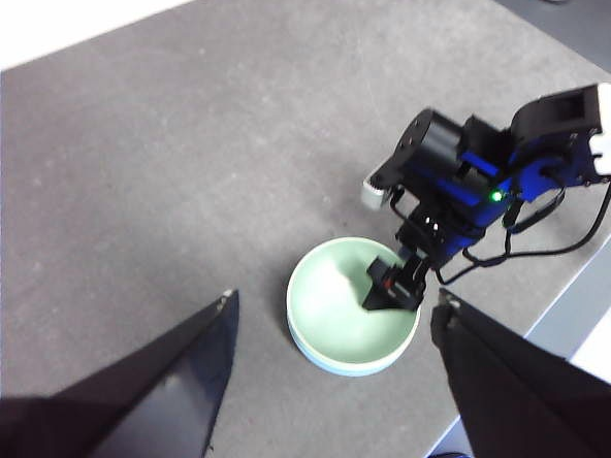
* **planar end effector move to the pale green bowl located at (349, 339):** right: 0.013 meters, down: 0.245 meters
* **the pale green bowl located at (349, 339) distance from viewpoint:** 0.522 meters
